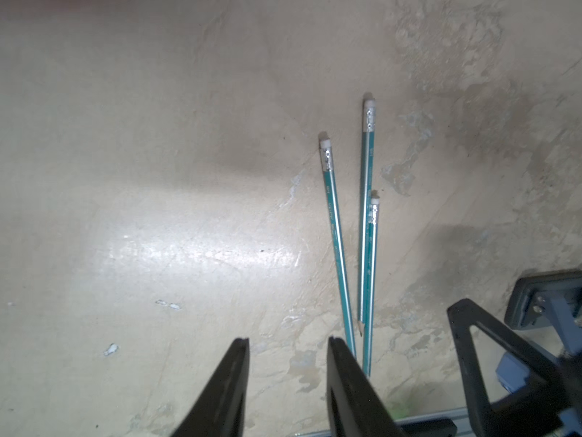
Please identify which of pixel (508, 248) and pixel (183, 391) is nearest the camera. Answer: pixel (183, 391)
In terms of distance from the camera, by what margin does pixel (499, 22) exceed pixel (14, 243)? Answer: 2.4 centimetres
Determine whether pixel (263, 158) is positioned farther from the camera than pixel (396, 285). Write 1 for yes and 0 for no. Answer: 0
How far away from the viewer does pixel (96, 377) sit? Answer: 17.4 centimetres
